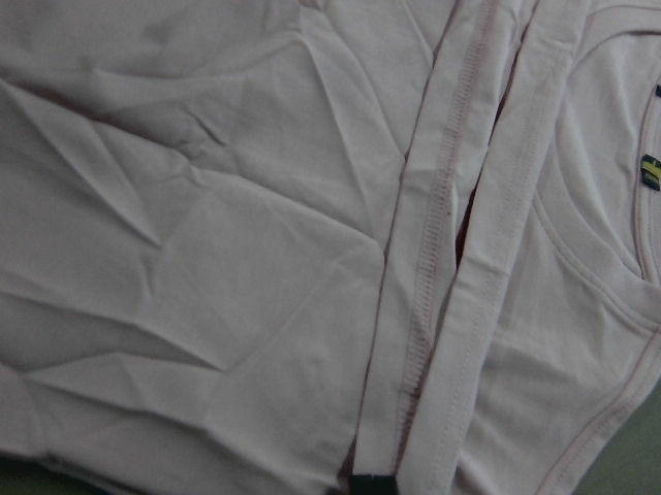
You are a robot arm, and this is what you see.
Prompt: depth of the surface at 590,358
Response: 7.9 inches

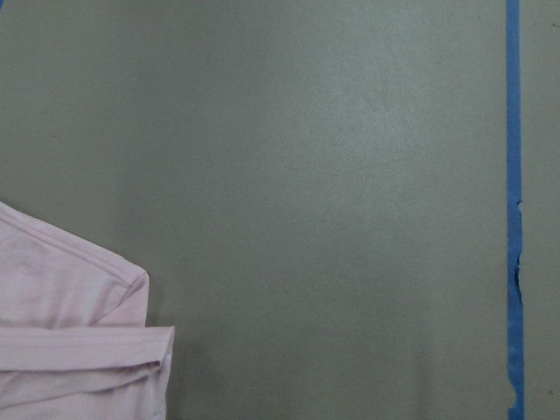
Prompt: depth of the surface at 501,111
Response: 11.6 inches

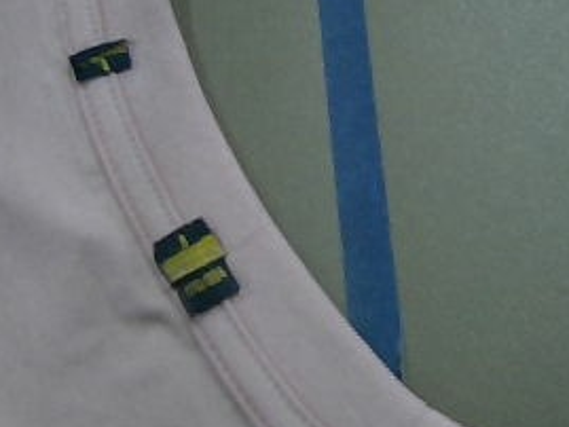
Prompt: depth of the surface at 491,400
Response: 7.2 inches

